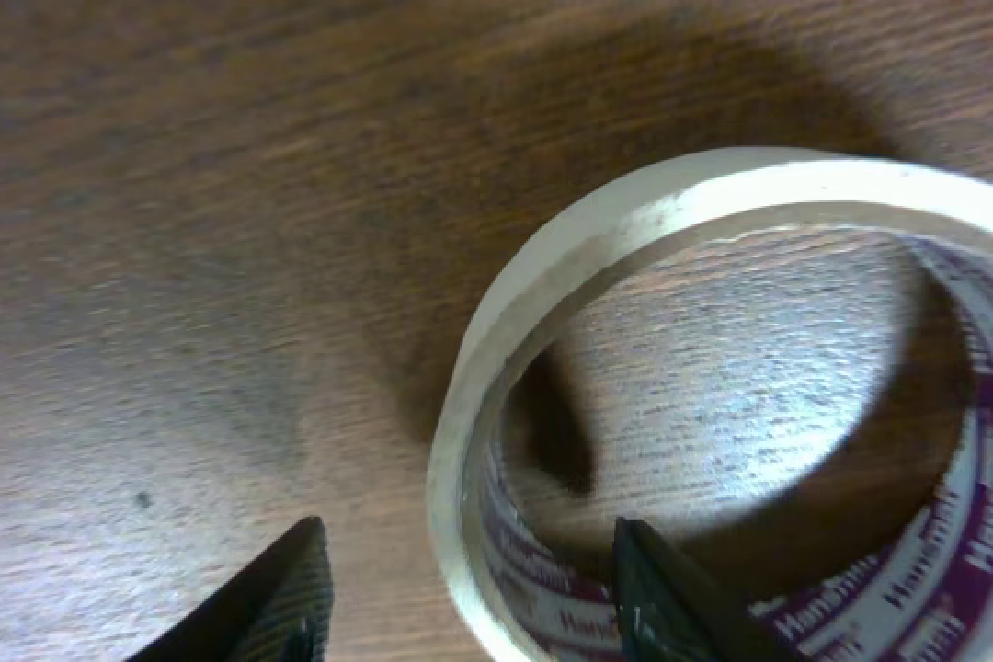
<question>In the left-right direction, how far is the white tape roll at pixel column 955, row 594 from the fingers?
A. right by 73mm B. left by 73mm</question>
<answer>A.</answer>
<question>Guess how far the white tape roll at pixel column 955, row 594 is from the lens.
A. 89mm B. 50mm</question>
<answer>A.</answer>
